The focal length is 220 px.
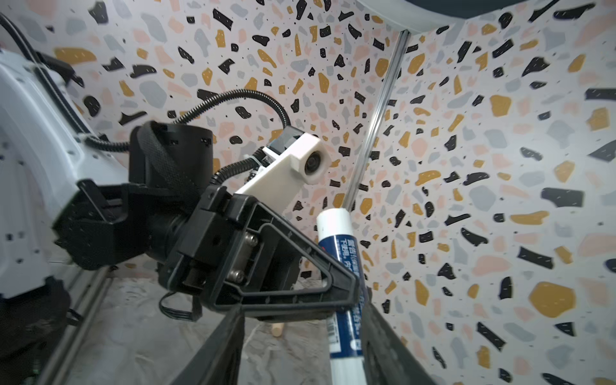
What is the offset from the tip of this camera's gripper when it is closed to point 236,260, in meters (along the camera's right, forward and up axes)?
(-0.040, 0.038, 0.011)

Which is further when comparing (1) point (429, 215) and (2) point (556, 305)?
(1) point (429, 215)

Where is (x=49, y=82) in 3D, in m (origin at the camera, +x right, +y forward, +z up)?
(-0.280, 0.239, 0.112)

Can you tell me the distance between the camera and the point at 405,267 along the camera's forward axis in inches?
26.28

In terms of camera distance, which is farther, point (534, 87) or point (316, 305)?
point (534, 87)

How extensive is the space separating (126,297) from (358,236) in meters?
0.715

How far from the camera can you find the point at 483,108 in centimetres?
58.1

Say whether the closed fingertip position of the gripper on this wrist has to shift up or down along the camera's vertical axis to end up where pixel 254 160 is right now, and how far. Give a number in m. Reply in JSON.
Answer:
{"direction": "up", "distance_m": 0.077}

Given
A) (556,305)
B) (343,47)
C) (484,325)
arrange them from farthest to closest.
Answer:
(343,47) → (484,325) → (556,305)

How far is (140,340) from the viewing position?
42.2 cm

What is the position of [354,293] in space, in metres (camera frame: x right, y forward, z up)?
(0.026, 0.109, -0.049)

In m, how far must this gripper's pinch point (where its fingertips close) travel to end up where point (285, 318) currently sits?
0.064

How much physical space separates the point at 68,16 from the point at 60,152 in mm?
485

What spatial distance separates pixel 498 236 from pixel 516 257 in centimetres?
4.8

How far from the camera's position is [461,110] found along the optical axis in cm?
62.5

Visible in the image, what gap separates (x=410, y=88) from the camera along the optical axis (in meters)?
0.780

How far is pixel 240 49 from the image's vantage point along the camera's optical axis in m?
0.632

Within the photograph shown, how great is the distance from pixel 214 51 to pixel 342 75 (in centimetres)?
43.4

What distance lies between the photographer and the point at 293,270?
16.7cm

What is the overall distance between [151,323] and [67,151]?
0.409m

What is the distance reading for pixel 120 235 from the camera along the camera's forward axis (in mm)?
184

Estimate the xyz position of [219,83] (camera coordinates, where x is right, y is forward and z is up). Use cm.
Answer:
(-24.1, 62.5, 28.8)

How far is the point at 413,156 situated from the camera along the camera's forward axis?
71.7 cm

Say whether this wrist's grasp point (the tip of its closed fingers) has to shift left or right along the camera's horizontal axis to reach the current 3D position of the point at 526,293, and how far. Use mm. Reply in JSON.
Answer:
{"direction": "right", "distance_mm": 460}

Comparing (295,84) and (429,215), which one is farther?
(295,84)

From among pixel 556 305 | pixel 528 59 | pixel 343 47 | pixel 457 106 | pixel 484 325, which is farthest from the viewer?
pixel 343 47

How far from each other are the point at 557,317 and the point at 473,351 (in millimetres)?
176
